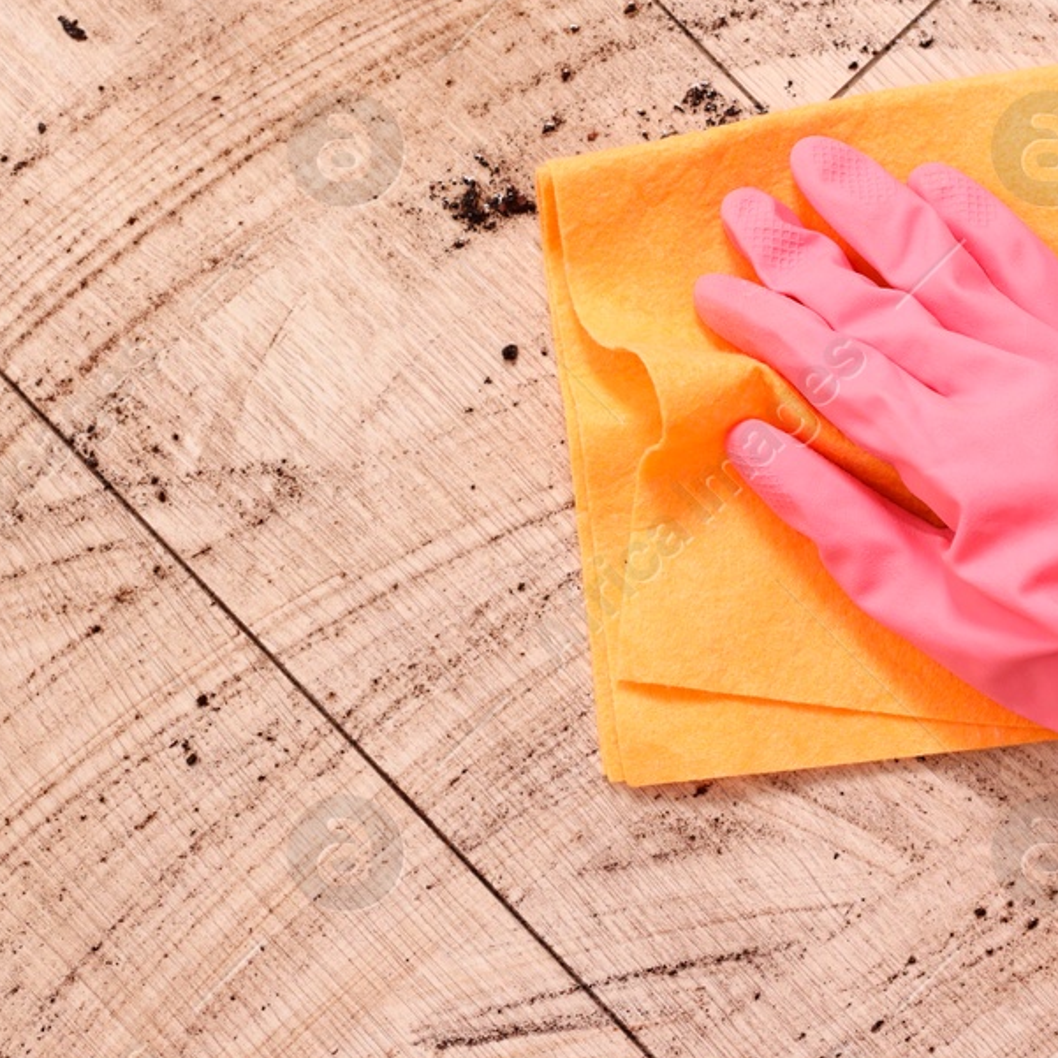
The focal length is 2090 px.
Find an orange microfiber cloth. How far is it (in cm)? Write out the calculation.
Location: (678, 393)
Endpoints: (615, 775), (953, 83)
Size in pixels = sqrt((953 - 615)^2 + (775 - 83)^2) = 770 px
Actual size ≈ 20.5 cm
Distance = focal length * actual size / size in pixels = 2090 * 20.5 / 770 = 55.6 cm
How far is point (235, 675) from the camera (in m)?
0.558
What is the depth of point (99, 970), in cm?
55.3
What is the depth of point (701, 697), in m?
0.553
